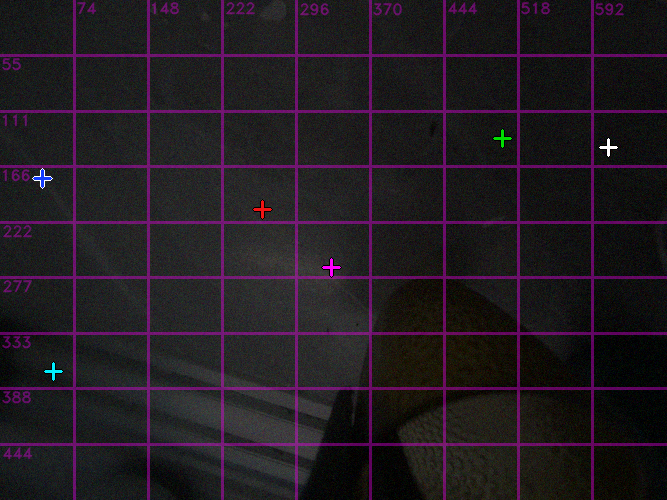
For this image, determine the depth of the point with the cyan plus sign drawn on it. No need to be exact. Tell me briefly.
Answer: Around 206 millimetres.
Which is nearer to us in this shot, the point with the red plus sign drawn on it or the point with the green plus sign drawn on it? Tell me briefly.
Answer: The point with the green plus sign drawn on it is the nearer one.
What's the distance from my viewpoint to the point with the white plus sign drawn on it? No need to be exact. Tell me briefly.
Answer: Approximately 122 millimetres.
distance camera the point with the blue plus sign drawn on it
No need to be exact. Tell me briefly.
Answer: 180 millimetres, roughly.
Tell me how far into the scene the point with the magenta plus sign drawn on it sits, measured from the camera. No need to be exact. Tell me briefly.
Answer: It's roughly 160 millimetres from the lens.
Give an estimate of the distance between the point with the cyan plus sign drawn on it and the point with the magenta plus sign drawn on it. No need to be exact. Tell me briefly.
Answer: Approximately 200 millimetres.
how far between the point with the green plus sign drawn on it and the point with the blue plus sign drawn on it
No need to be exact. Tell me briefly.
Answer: approx 258 millimetres
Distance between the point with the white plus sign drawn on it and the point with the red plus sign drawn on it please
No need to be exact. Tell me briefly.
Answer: I get 177 millimetres.
